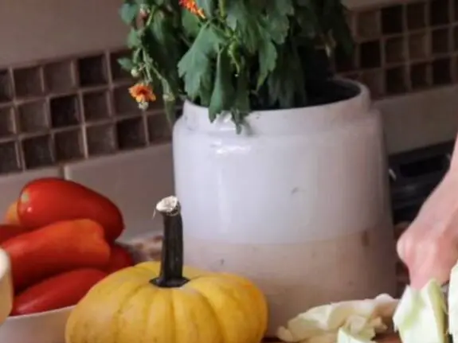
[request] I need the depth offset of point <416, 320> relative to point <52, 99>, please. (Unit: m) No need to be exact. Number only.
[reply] -0.4
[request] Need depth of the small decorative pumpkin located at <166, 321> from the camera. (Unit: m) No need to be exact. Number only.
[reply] 1.4
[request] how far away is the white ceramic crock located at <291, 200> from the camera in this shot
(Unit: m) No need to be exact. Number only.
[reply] 1.5
